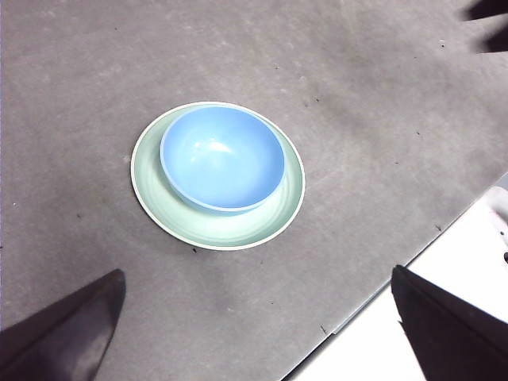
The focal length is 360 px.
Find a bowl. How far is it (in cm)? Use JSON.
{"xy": [223, 155], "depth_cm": 44.4}
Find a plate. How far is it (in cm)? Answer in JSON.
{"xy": [207, 230], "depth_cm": 39.2}
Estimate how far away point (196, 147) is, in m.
0.435
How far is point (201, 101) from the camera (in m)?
0.490
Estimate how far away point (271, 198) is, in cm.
42.3
